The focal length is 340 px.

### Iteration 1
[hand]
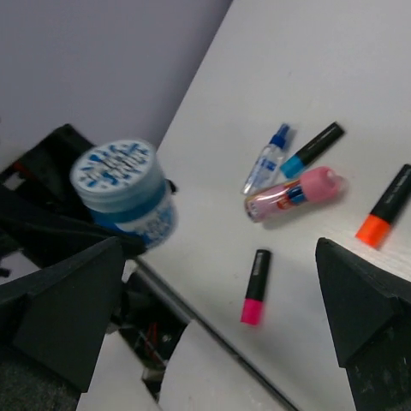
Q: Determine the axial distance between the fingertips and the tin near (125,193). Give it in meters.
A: It's 0.073 metres.

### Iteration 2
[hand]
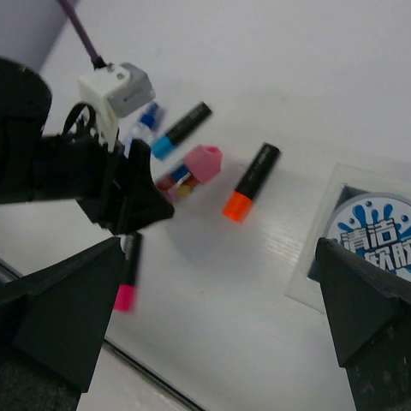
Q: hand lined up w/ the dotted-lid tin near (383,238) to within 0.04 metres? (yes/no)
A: no
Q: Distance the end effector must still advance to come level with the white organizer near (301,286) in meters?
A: 0.027 metres in the pointing direction.
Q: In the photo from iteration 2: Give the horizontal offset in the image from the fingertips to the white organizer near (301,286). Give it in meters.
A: Estimate: 0.055 metres right.

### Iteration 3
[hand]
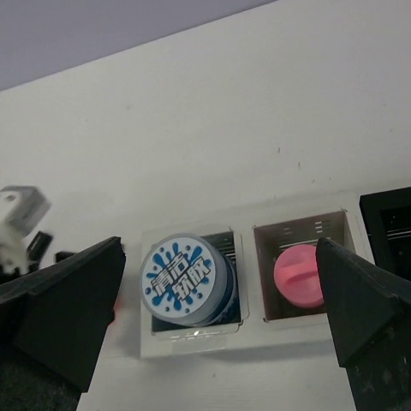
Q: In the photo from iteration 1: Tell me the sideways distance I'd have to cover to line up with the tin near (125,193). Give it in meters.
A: I'd say 0.068 metres left.
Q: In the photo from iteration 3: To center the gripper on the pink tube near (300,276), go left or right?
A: Looks like right.
